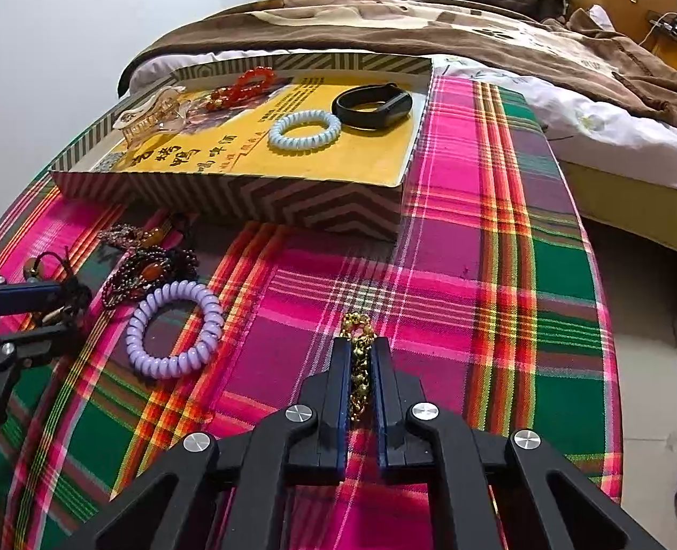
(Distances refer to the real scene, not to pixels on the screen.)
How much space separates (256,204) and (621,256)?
1.065 metres

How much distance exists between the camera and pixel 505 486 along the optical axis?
60mm

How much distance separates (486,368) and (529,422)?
30 mm

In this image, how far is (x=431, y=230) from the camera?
0.557 ft

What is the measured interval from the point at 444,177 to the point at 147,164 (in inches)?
9.41

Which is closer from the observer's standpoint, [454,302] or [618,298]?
[454,302]

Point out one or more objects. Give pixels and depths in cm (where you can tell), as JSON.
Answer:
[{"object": "gold chain", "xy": [358, 377]}, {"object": "brown blanket", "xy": [413, 30], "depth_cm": 65.5}]

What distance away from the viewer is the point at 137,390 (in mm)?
124

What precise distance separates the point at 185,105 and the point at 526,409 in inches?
14.45

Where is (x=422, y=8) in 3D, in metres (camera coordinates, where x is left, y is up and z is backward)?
(-0.289, 0.966, -0.876)

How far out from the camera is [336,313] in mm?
144

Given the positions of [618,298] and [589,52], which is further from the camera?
[589,52]

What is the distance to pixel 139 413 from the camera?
0.386 feet

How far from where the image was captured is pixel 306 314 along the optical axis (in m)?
0.145

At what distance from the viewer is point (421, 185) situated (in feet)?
0.637

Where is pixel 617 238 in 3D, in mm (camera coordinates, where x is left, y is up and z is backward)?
(-889, 110, -770)

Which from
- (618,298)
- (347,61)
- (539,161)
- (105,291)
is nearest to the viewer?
(105,291)

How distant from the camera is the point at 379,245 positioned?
16.6 centimetres
